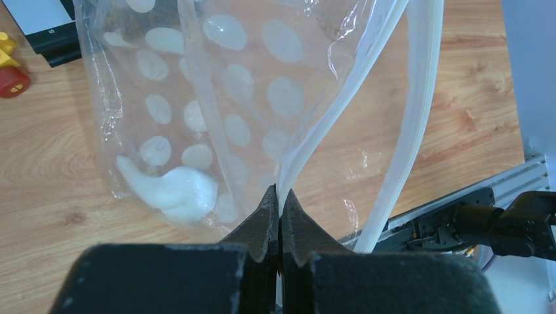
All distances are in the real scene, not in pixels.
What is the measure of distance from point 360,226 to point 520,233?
20.7 centimetres

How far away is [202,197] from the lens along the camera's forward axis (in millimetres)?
284

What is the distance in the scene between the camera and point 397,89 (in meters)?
0.433

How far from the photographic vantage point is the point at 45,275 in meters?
0.255

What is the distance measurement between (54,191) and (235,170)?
16.7 centimetres

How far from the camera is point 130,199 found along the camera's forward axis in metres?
0.283

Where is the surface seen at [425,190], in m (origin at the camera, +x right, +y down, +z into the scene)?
(0.229, 0.049, 0.455)

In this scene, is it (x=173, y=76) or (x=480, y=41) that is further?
(x=480, y=41)

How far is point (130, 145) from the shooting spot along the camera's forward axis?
28.1cm

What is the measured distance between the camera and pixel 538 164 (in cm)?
60.2

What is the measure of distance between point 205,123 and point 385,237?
30.7 cm

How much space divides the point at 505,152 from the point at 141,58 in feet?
2.113

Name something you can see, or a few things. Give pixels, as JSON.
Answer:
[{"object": "clear dotted zip-top bag", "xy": [248, 99]}]

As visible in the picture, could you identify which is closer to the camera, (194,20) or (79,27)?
(79,27)

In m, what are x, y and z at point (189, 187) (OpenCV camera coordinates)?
(-0.093, 0.027, 0.280)

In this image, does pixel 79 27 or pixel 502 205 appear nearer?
pixel 79 27

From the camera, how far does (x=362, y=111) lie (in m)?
0.406

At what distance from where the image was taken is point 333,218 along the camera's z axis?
38.2 centimetres
